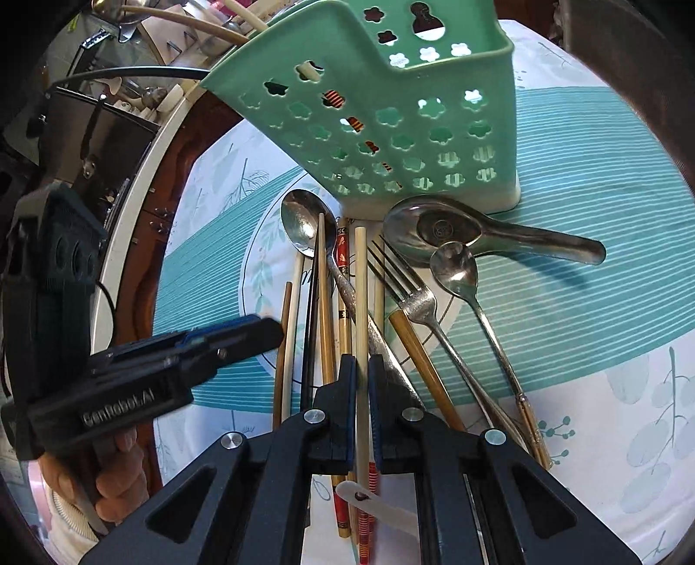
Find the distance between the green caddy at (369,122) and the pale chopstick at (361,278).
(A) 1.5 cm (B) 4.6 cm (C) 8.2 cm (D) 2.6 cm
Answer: (C) 8.2 cm
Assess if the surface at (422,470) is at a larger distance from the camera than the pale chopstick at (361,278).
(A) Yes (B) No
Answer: (B) No
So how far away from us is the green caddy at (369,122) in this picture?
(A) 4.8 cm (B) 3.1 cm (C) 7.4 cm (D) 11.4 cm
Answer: (D) 11.4 cm
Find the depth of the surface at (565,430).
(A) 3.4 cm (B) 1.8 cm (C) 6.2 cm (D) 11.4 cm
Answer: (D) 11.4 cm
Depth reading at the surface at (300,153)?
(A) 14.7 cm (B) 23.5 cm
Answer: (A) 14.7 cm
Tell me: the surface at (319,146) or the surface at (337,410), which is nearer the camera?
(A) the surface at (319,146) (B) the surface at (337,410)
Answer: (B) the surface at (337,410)
